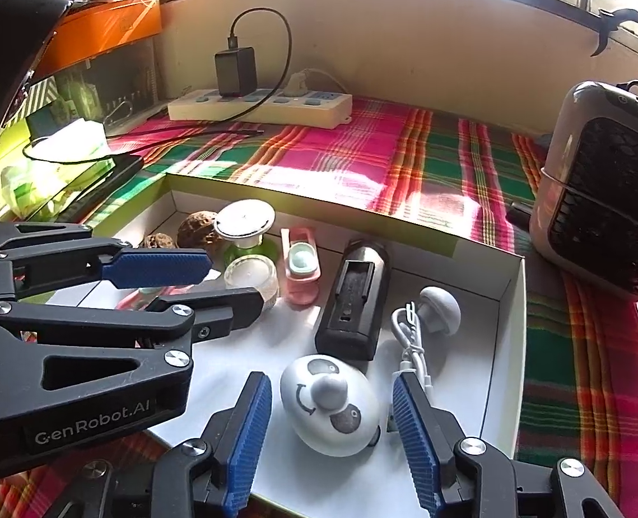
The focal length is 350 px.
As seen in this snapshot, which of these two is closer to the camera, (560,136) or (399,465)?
(399,465)

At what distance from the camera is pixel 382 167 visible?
0.998ft

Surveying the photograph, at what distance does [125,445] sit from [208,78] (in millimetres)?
575

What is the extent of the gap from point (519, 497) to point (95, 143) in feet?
1.467

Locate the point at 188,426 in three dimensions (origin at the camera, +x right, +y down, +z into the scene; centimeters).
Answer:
(-5.8, 7.2, 13.1)

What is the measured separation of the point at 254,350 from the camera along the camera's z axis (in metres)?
0.161

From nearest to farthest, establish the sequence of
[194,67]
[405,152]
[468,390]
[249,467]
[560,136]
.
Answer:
1. [249,467]
2. [468,390]
3. [560,136]
4. [405,152]
5. [194,67]

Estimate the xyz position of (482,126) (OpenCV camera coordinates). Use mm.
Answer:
(218, -185, 408)

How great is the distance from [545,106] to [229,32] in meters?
0.487

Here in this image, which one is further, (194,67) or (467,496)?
(194,67)

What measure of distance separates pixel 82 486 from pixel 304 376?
0.297ft

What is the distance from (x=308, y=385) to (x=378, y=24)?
1.554 feet

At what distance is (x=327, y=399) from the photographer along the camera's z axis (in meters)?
0.117

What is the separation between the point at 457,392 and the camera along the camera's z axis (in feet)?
0.459

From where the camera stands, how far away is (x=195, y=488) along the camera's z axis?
0.202 ft

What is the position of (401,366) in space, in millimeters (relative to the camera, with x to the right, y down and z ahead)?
(35, 45, 138)

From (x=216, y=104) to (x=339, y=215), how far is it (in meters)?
0.316

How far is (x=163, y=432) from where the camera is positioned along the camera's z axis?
0.128m

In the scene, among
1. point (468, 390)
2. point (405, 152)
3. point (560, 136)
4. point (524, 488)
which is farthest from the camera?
point (405, 152)

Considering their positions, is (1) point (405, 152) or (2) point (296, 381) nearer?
(2) point (296, 381)

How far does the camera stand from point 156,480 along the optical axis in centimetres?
5.9

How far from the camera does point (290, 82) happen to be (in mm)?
399

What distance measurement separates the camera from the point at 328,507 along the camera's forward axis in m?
0.106
